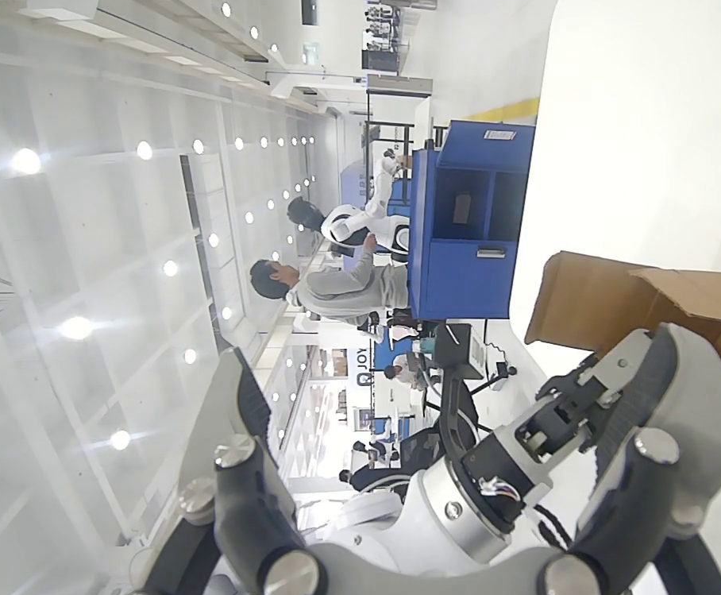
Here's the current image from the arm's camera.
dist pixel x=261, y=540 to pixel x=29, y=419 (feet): 14.9
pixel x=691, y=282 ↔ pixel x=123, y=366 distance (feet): 17.2
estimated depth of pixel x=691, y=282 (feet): 0.7
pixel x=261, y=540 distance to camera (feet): 0.2
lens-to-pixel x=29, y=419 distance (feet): 11.5
